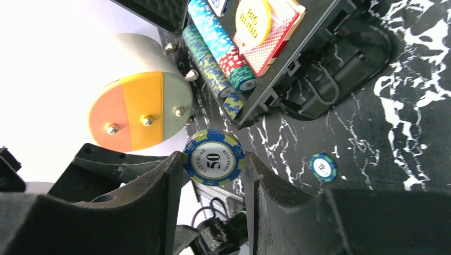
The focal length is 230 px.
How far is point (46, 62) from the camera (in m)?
0.57
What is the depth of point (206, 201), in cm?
75.7
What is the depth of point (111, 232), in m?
0.06
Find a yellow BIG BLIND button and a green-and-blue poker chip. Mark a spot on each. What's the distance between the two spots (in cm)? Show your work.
Yellow BIG BLIND button: at (252, 18), depth ≈ 23.7 cm
Green-and-blue poker chip: at (323, 166), depth ≈ 30.9 cm
Gap in the image plane ≈ 19.4 cm
Depth gap = 30.9 - 23.7 = 7.2 cm
Straight-line distance = √(gap in the image plane² + depth gap²) = √(19.4² + 7.2²) = 20.7 cm
